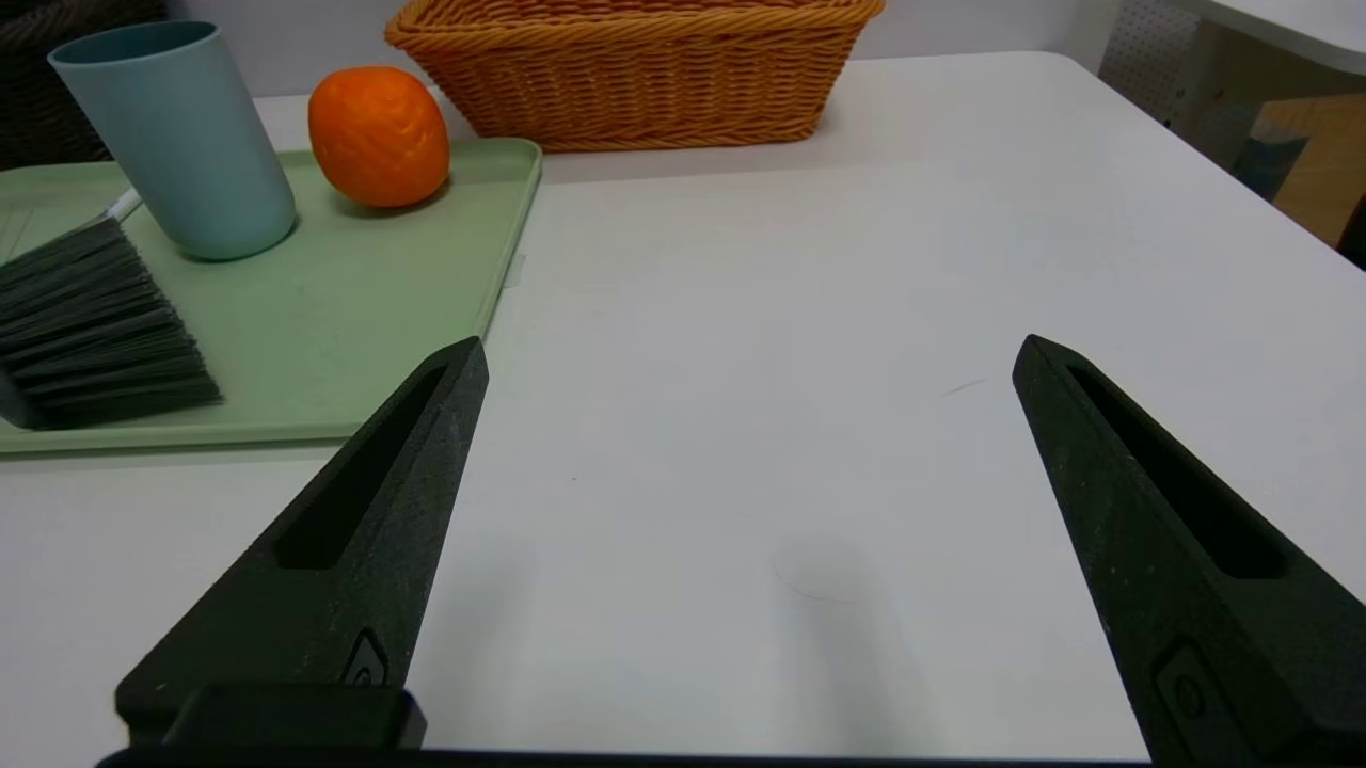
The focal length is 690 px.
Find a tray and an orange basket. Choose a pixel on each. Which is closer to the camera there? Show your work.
Tray: at (352, 299), depth: about 33.7 cm
Orange basket: at (635, 68), depth: about 40.5 cm
Compare the depths: 33.7 < 40.5
Closer: tray
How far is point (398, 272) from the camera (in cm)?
35.1
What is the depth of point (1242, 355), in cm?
27.7
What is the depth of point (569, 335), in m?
0.31
